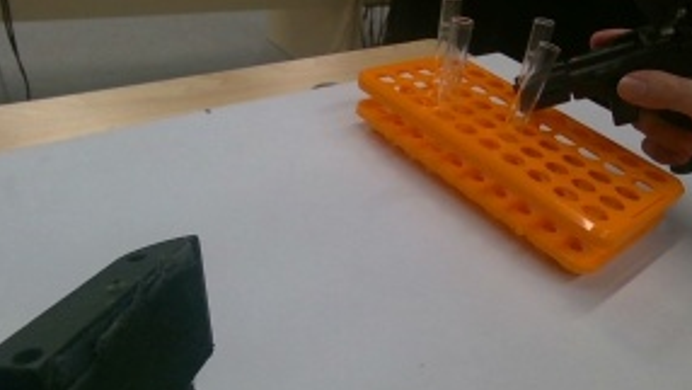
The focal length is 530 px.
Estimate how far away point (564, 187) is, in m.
0.345
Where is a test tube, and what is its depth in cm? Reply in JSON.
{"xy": [533, 78], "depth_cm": 36.7}
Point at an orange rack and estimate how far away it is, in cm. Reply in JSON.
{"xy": [577, 195], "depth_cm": 34.1}
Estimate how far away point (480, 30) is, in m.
1.385
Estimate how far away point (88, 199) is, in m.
0.318
